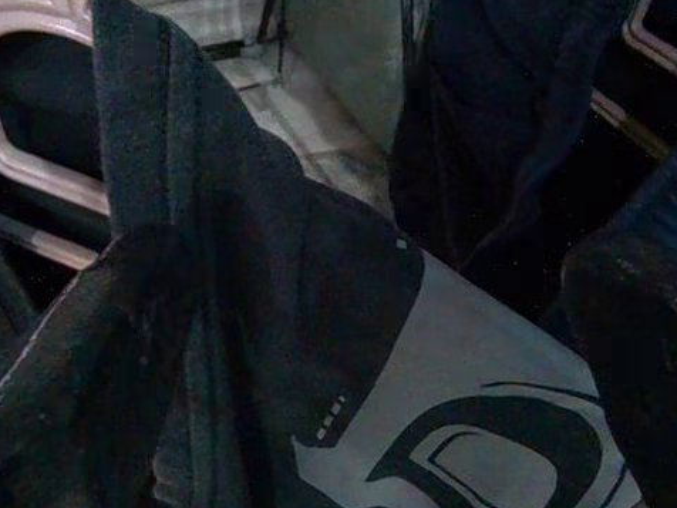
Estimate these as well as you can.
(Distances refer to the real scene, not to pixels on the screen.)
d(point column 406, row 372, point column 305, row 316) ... 4.0 cm.
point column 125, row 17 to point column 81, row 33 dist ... 1.4 cm.
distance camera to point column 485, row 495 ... 20.4 cm.
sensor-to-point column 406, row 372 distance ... 17.6 cm.
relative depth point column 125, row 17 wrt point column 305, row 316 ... -5.3 cm.
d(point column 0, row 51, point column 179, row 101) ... 4.6 cm.
